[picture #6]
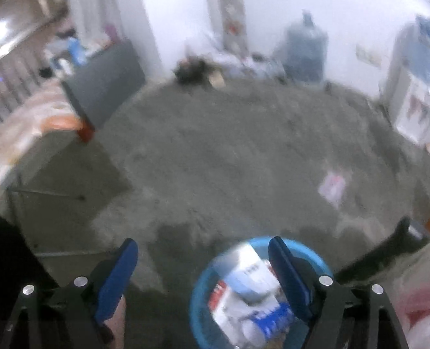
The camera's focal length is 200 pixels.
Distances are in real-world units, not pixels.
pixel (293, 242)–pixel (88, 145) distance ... 1004 mm
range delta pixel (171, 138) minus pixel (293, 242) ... 479 mm
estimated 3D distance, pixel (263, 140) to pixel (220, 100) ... 344 mm
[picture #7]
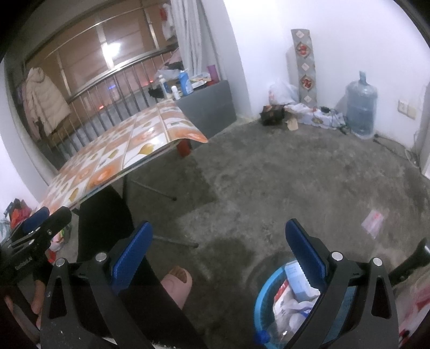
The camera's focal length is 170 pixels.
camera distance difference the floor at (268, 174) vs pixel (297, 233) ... 668 mm
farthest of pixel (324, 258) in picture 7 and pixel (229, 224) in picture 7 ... Pixel (229, 224) in picture 7
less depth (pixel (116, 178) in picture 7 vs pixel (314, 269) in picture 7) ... Pixel (314, 269) in picture 7
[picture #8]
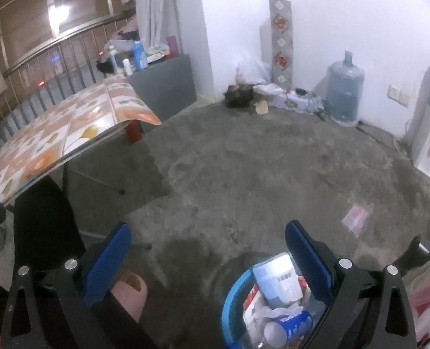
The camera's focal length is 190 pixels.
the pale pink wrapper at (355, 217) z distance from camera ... 516 mm
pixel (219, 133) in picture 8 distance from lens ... 975 mm
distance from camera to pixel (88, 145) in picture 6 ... 865 mm
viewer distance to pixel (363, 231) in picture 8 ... 472 mm
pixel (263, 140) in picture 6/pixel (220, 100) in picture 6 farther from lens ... Pixel (220, 100) in picture 6
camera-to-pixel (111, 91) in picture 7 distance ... 1875 mm
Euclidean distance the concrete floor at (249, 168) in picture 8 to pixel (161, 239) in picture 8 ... 426 mm
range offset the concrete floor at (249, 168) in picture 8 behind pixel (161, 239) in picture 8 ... 195 mm
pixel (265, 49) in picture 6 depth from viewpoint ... 1109 mm
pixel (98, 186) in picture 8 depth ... 779 mm
